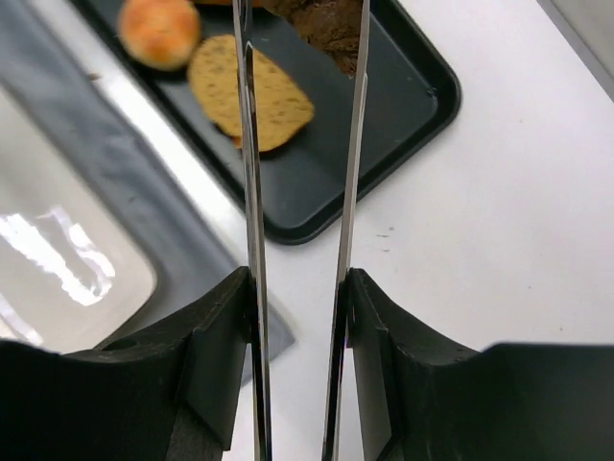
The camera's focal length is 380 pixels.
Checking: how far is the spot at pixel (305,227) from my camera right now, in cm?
Approximately 35.0cm.
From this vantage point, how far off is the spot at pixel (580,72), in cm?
Maybe 40.6cm.
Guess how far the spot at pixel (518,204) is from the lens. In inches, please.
Maybe 15.2in.
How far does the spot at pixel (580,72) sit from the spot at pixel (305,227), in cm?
Roughly 34.8cm.
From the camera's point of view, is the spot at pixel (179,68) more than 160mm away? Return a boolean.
True
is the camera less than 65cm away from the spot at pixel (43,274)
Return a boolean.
True
